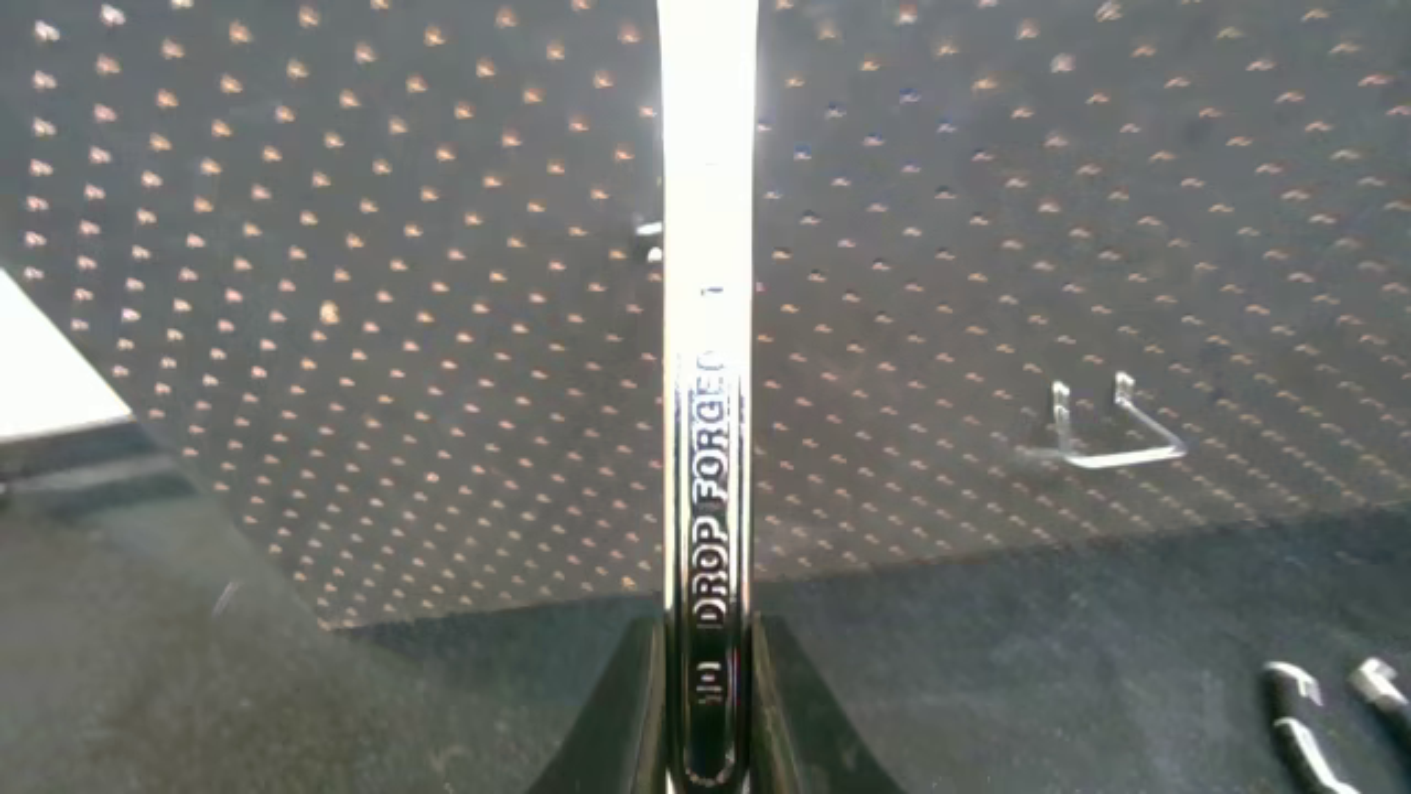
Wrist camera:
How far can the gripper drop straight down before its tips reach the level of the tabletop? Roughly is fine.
29cm
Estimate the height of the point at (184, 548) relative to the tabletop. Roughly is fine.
0cm
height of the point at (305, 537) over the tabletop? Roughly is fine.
8cm
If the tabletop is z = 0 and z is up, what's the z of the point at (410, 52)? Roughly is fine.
30cm
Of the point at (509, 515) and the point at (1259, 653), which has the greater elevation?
the point at (509, 515)
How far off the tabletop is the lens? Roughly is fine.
38cm
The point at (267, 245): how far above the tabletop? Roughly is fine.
25cm
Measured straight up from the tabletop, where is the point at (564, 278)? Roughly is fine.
21cm
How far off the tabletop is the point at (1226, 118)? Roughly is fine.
23cm
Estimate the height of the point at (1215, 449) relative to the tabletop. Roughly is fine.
6cm
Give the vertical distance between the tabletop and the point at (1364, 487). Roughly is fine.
3cm
